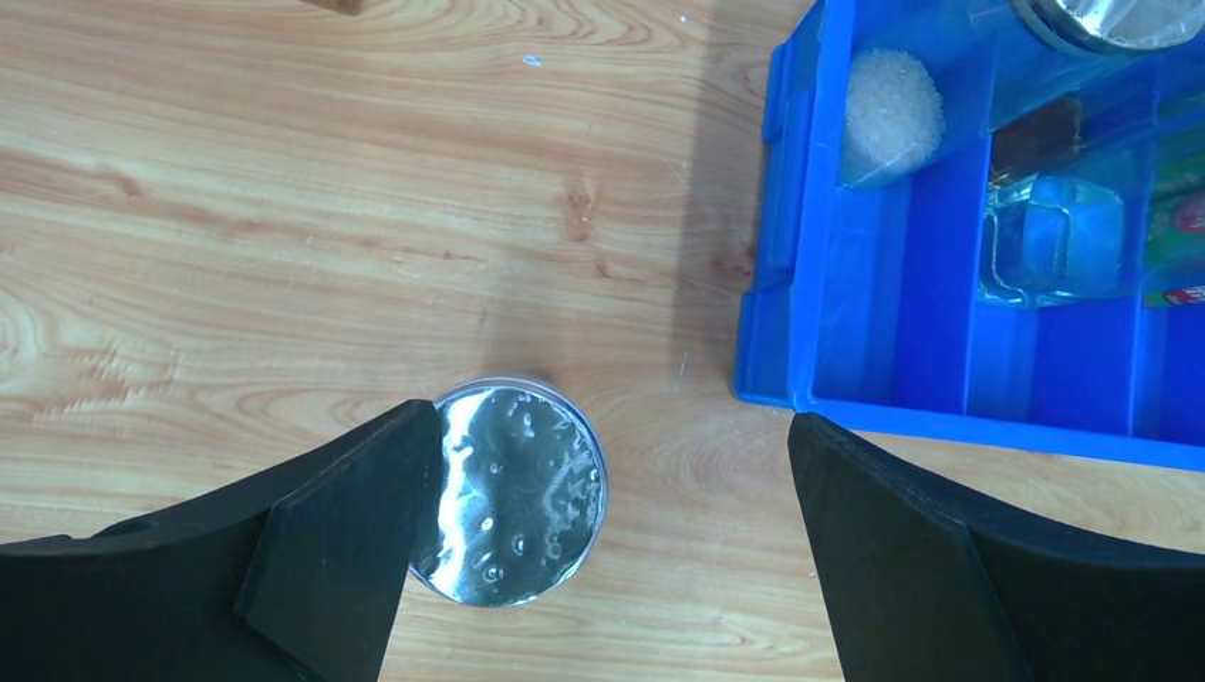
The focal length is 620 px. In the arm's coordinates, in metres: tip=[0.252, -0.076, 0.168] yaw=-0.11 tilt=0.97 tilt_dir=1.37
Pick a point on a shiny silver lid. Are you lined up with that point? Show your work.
Shiny silver lid: pixel (503, 543)
Spot straight below the gripper: (570, 411)
Error right in the image ~ -0.025 m
Error up in the image ~ -0.030 m
Image right, in the arm's axes = (cos(yaw), sin(yaw)) = (cos(-0.11), sin(-0.11)) = (0.994, -0.110)
Image up, in the arm's axes = (-sin(yaw), cos(yaw)) = (0.110, 0.994)
Move = error right * image right + error up * image up = -0.025 * (0.994, -0.110) + (-0.030) * (0.110, 0.994) = (-0.028, -0.027) m
Target = tip + move = (0.252, -0.076) + (-0.028, -0.027) = (0.224, -0.103) m
Length of the move = sqrt((-0.028)**2 + (-0.027)**2) = 0.039 m
Lined up (within 0.02 m)? 0.039 >= 0.02, so no
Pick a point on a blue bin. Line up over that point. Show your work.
Blue bin: pixel (876, 348)
Spot straight below the gripper: (570, 411)
Error right in the image ~ 0.161 m
Error up in the image ~ 0.036 m
Image right, in the arm's axes = (cos(yaw), sin(yaw)) = (cos(-0.11), sin(-0.11)) = (0.994, -0.110)
Image up, in the arm's axes = (-sin(yaw), cos(yaw)) = (0.110, 0.994)
Move = error right * image right + error up * image up = 0.161 * (0.994, -0.110) + 0.036 * (0.110, 0.994) = (0.164, 0.018) m
Target = tip + move = (0.252, -0.076) + (0.164, 0.018) = (0.416, -0.058) m
Length of the move = sqrt(0.164**2 + 0.018**2) = 0.165 m
Already lined up (within 0.02 m)? 0.165 >= 0.02, so no
